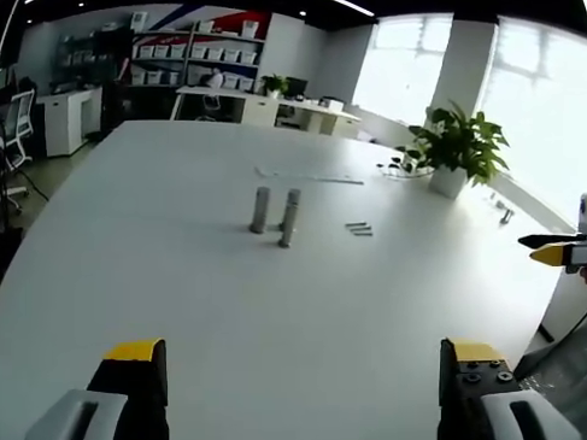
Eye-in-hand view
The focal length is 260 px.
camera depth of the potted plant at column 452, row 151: 75 cm
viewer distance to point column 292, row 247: 35 cm
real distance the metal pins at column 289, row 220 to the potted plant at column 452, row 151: 72 cm
